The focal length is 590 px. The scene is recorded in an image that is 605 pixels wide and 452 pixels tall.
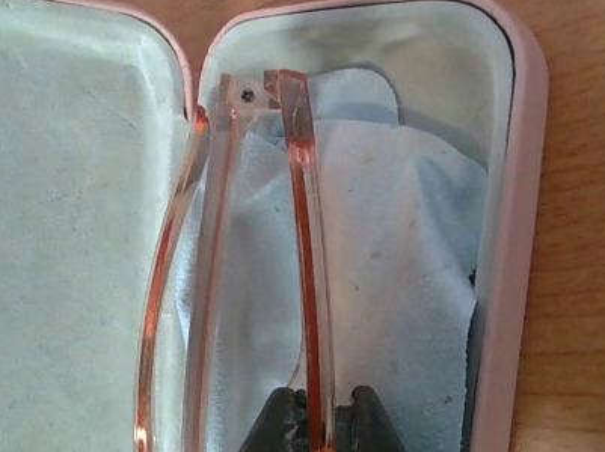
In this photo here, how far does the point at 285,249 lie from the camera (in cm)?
11.3

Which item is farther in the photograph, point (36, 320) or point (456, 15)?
point (36, 320)

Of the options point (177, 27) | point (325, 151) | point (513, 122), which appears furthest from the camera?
point (177, 27)

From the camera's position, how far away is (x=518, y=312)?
0.308ft

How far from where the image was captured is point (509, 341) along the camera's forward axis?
0.094 metres

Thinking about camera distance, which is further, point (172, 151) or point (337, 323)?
point (172, 151)

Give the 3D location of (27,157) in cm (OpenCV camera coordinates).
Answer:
(-5.4, -1.4, 11.7)

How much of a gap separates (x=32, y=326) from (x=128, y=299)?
0.77 inches

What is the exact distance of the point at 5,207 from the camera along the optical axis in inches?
4.53

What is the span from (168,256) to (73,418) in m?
0.039

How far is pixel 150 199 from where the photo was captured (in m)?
0.130

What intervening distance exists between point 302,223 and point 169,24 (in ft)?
0.252

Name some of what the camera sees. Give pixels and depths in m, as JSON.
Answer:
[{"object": "sunglasses", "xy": [302, 244], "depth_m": 0.111}]

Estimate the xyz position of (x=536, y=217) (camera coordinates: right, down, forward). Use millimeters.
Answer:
(38, -1, 96)

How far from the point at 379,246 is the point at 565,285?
0.102 feet

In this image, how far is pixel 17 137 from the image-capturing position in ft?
0.378

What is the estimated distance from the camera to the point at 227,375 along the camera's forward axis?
0.389 feet

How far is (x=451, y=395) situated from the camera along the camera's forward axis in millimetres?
96
